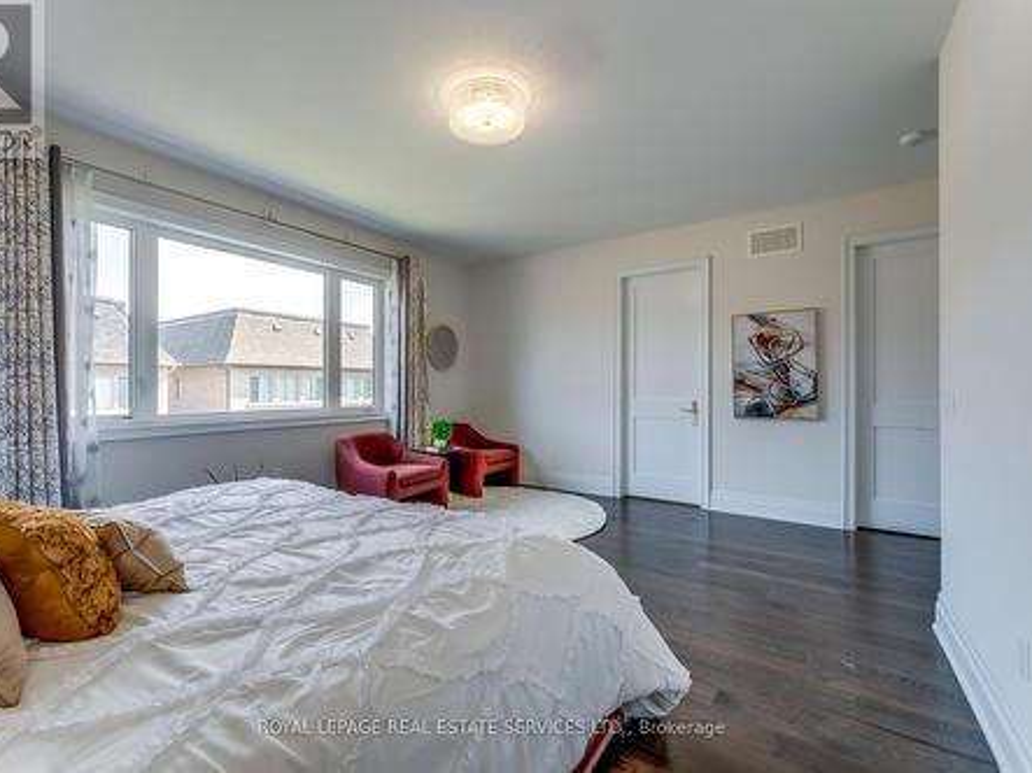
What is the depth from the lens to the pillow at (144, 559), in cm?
126.5
